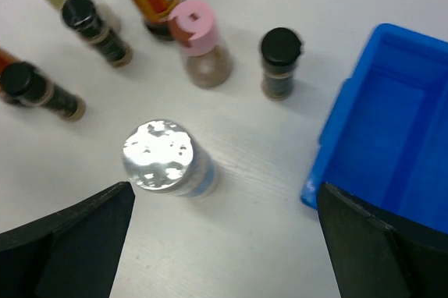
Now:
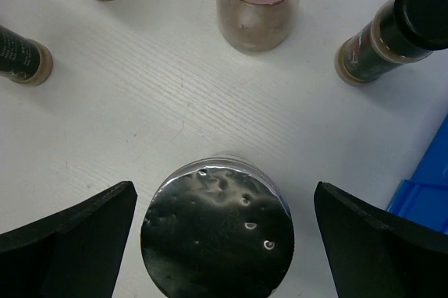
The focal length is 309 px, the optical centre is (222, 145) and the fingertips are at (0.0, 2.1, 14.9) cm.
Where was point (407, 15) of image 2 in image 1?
[266, 52]
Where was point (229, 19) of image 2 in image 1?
[189, 68]
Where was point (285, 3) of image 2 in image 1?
[214, 54]
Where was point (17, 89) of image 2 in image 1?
[64, 124]
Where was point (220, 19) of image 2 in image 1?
[185, 70]
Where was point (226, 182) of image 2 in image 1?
[160, 126]
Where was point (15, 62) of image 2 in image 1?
[64, 104]
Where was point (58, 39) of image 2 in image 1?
[89, 92]
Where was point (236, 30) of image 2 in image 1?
[194, 74]
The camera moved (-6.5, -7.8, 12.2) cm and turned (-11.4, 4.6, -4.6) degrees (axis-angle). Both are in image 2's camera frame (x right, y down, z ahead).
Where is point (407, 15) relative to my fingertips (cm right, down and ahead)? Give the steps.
In image 1: (266, 52)
Lens distortion: small
Corrected for the turn = (266, 52) rotated by (11.4, -4.6, 4.6) degrees = (254, -16)
Disparity in x = 254 - 407 = -153 px
Pixels from centre = 254 - 222 = 32 px
Depth = (focal length · move right - pixels from centre · move ahead) / disparity = (309 · (-6.5) - 32 · 12.2) / (-153) = (-2008.5 - 390.4) / (-153) = -2398.9 / (-153) = 15.7 cm
Right of the camera = (x - centre x) · depth / focal length = (407 - 222) · 15.7 / 309 = 9.4 cm
Down from the camera = (y - centre y) · depth / focal length = (15 - 145) · 15.7 / 309 = -6.6 cm
From the fingertips = (right, down, depth) - fingertips = (9.4, -6.6, 15.7) - (0.0, 2.1, 14.9) = (9.4, -8.7, 0.8) cm
Between the fingers? no
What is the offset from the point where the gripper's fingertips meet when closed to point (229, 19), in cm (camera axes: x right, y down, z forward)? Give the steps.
In image 1: (189, 68)
Lens distortion: small
Corrected for the turn = (189, 68) rotated by (11.4, -4.6, 4.6) degrees = (170, -7)
Disparity in x = 170 - 229 = -59 px
Pixels from centre = 170 - 222 = -52 px
Depth = (focal length · move right - pixels from centre · move ahead) / disparity = (309 · (-6.5) - (-52) · 12.2) / (-59) = (-2008.5 - (-634.4)) / (-59) = -1374.1 / (-59) = 23.3 cm
Right of the camera = (x - centre x) · depth / focal length = (229 - 222) · 23.3 / 309 = 0.5 cm
Down from the camera = (y - centre y) · depth / focal length = (19 - 145) · 23.3 / 309 = -9.5 cm
From the fingertips = (right, down, depth) - fingertips = (0.5, -9.5, 23.3) - (0.0, 2.1, 14.9) = (0.5, -11.6, 8.4) cm
Between the fingers? no
